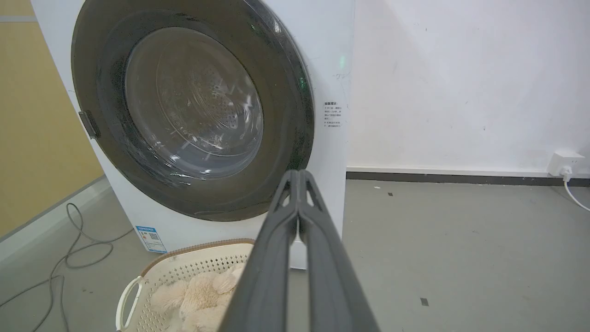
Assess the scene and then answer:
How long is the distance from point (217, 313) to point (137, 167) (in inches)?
14.24

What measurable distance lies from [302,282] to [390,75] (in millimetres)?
752

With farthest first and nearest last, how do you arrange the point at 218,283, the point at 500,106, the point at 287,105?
the point at 500,106
the point at 218,283
the point at 287,105

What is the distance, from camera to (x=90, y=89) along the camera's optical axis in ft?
1.412

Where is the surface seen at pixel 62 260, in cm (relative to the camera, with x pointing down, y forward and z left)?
(33.8, 73.7, 79.8)

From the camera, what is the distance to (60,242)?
0.815 meters

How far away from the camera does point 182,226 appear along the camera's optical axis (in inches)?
24.35

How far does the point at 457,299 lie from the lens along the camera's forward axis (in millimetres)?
551

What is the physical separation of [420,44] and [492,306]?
79.4 centimetres

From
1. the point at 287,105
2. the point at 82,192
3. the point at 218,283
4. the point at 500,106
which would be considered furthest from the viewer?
the point at 82,192

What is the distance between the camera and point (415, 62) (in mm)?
780

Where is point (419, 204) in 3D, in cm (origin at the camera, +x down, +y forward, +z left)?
(16.0, 88.2, -49.7)

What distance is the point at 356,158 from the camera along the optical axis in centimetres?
100.1

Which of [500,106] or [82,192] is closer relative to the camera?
[500,106]

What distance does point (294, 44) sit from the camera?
1.131 ft

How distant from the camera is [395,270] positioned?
642 millimetres

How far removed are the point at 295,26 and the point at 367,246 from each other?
25.66 inches

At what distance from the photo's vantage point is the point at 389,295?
579 millimetres

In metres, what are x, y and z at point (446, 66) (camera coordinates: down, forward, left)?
(-0.337, 0.768, -0.532)

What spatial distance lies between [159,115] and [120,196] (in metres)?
0.274

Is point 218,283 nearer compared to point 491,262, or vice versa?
point 218,283

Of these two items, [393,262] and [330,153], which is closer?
[330,153]

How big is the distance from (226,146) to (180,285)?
1.095 ft
